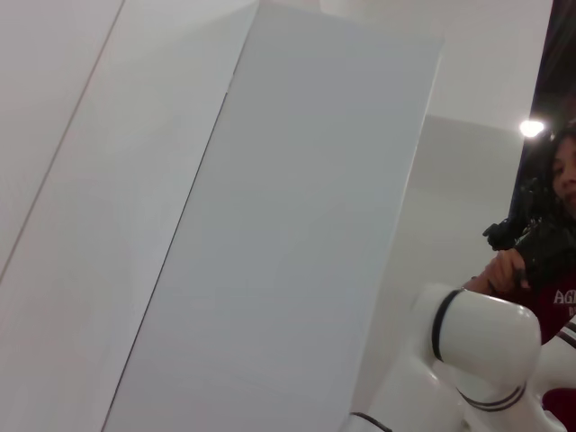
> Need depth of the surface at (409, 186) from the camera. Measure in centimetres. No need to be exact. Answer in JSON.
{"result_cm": 216}
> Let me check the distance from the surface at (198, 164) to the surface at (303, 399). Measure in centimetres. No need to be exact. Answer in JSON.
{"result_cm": 48}
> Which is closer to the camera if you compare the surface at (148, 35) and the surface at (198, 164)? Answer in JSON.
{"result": "surface at (148, 35)"}
